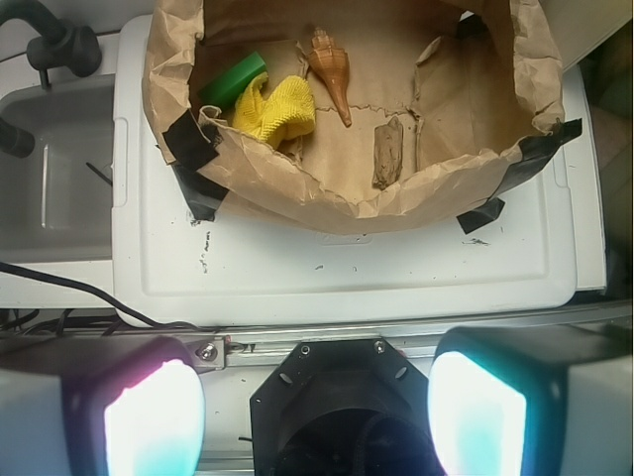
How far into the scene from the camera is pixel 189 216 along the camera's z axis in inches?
11.24

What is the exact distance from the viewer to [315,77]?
0.961 feet

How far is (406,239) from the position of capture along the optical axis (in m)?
0.28

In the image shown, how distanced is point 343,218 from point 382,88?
7.38 inches

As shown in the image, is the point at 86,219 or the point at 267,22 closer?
the point at 267,22

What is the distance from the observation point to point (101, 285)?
0.29 m

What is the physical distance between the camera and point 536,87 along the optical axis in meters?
0.18

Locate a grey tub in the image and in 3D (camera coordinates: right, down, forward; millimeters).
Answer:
[51,169], at (-278, -82, 344)

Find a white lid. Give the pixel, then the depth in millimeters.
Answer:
(348, 269), 280 millimeters

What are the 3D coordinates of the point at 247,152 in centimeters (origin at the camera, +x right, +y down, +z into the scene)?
(-2.7, -4.5, 16.4)

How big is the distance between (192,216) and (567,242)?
334mm

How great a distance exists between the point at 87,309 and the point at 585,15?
0.49 m

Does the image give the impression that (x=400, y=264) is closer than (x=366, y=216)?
No

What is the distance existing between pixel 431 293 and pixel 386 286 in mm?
38

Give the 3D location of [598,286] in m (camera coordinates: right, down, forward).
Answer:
(0.273, 0.040, 0.275)

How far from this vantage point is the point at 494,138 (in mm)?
271

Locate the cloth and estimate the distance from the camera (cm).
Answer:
[275, 106], 23.9 cm

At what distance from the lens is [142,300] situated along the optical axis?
28.2cm

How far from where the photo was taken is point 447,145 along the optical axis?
285 mm

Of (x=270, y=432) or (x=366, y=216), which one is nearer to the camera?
(x=366, y=216)
